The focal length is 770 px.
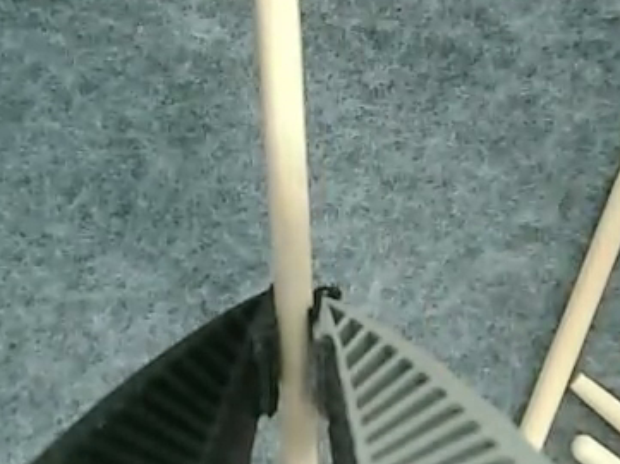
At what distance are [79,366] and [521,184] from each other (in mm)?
106

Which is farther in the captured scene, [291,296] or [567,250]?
[567,250]

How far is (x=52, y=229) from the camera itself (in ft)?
0.59

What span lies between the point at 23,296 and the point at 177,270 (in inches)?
1.45

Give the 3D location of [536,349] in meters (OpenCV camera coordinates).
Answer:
(0.048, 0.025, 0.166)

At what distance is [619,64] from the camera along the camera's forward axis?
16.5 centimetres

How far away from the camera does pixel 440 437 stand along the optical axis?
0.304 feet

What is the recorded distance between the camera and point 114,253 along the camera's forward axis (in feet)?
0.58

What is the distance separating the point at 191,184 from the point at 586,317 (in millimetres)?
89

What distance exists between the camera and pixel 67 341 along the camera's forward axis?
0.18m

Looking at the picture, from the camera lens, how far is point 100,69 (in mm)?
178

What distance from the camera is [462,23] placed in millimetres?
168

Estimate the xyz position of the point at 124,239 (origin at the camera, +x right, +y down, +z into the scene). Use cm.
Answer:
(-4.2, 0.2, 17.7)

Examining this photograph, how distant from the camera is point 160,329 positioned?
0.17 metres

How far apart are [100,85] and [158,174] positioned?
0.03 metres

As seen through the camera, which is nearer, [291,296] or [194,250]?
[291,296]

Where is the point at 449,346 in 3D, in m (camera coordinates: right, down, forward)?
(0.030, 0.024, 0.168)

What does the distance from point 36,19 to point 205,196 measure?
58 millimetres

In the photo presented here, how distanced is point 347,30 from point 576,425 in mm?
98

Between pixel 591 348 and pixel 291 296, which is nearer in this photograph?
pixel 291 296

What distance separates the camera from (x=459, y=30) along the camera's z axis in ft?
0.55
